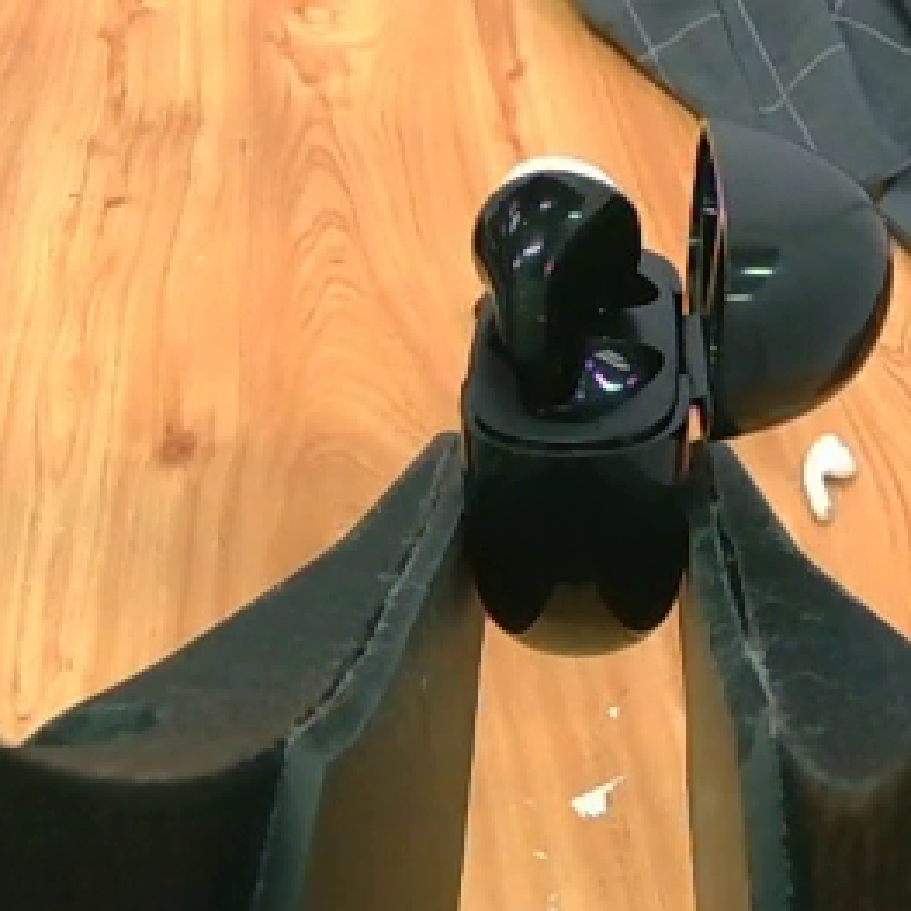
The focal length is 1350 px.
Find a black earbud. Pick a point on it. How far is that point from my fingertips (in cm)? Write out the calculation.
Where the fingertips would meet: at (585, 473), depth ≈ 14.9 cm
Black earbud: at (559, 226), depth ≈ 12.0 cm
Forward = object depth - fingertip depth = 12.0 - 14.9 = -2.9 cm
Right of the fingertips ≈ -0.1 cm
Down from the fingertips ≈ -2.6 cm
Total distance = √(forward² + right² + down²) = √((-2.9)² + (-0.1)² + (-2.6)²) = 3.9 cm
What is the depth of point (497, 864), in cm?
34.0
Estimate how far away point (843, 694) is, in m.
0.081
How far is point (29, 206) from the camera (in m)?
0.502
